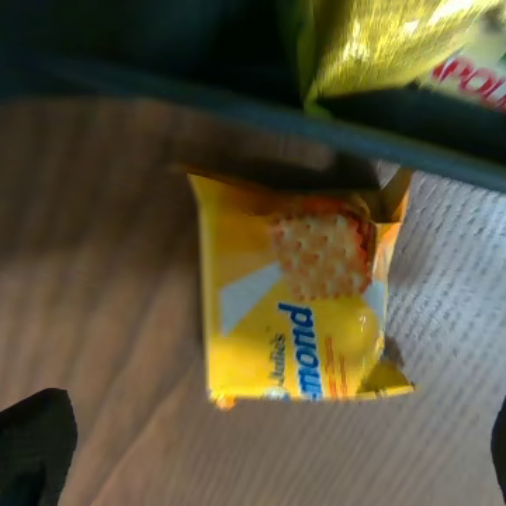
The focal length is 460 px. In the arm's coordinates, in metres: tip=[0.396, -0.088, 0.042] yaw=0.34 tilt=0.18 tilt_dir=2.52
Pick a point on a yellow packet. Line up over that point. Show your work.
Yellow packet: at (297, 246)
Spot straight below the gripper: (287, 353)
Gap right in the picture ≈ 0.002 m
Gap up in the picture ≈ 0.029 m
Picture right, in the arm's axes = (cos(yaw), sin(yaw)) = (cos(0.34), sin(0.34)) = (0.943, 0.333)
Picture up, in the arm's axes = (-sin(yaw), cos(yaw)) = (-0.333, 0.943)
Move = gap right · picture right + gap up · picture up = 0.002 · (0.943, 0.333) + 0.029 · (-0.333, 0.943) = (-0.008, 0.028) m
Goal = tip + move = (0.396, -0.088) + (-0.008, 0.028) = (0.388, -0.060) m
Length of the move = √((-0.008)² + 0.028²) = 0.029 m
Lined up to begin with (within 0.02 m)? 0.029 ≥ 0.02, so no
